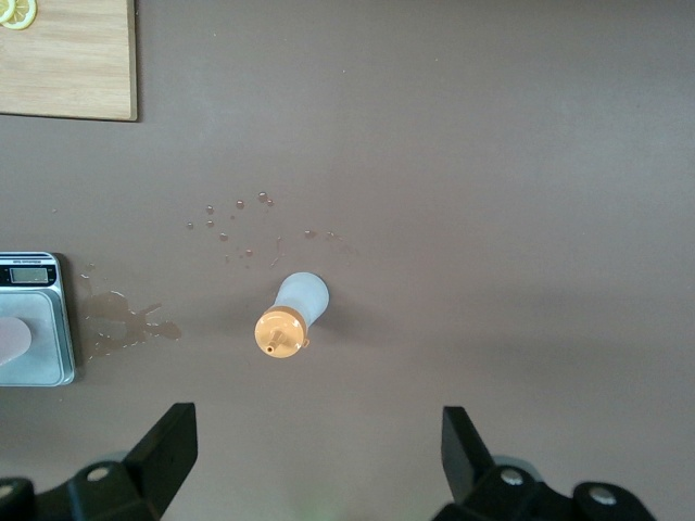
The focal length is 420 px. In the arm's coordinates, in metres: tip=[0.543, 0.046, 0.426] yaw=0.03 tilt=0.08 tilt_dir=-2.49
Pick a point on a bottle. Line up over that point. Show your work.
Bottle: pixel (300, 304)
Spot straight below the gripper: (360, 254)
Error right in the picture: about -0.064 m
Error up in the picture: about -0.041 m
Picture right, in the arm's axes = (cos(yaw), sin(yaw)) = (cos(0.03), sin(0.03)) = (1.000, 0.030)
Picture up, in the arm's axes = (-sin(yaw), cos(yaw)) = (-0.030, 1.000)
Move = error right * picture right + error up * picture up = -0.064 * (1.000, 0.030) + (-0.041) * (-0.030, 1.000) = (-0.063, -0.043) m
Target = tip + move = (0.543, 0.046) + (-0.063, -0.043) = (0.480, 0.003) m
Length of the move = sqrt((-0.063)^2 + (-0.043)^2) = 0.076 m
Already lined up (within 0.02 m)? 0.076 >= 0.02, so no
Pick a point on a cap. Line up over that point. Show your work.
Cap: pixel (280, 328)
Spot straight below the gripper: (360, 254)
Error right in the picture: about -0.078 m
Error up in the picture: about -0.054 m
Picture right, in the arm's axes = (cos(yaw), sin(yaw)) = (cos(0.03), sin(0.03)) = (1.000, 0.030)
Picture up, in the arm's axes = (-sin(yaw), cos(yaw)) = (-0.030, 1.000)
Move = error right * picture right + error up * picture up = -0.078 * (1.000, 0.030) + (-0.054) * (-0.030, 1.000) = (-0.076, -0.056) m
Target = tip + move = (0.543, 0.046) + (-0.076, -0.056) = (0.467, -0.010) m
Length of the move = sqrt((-0.076)^2 + (-0.056)^2) = 0.094 m
Already lined up (within 0.02 m)? 0.094 >= 0.02, so no
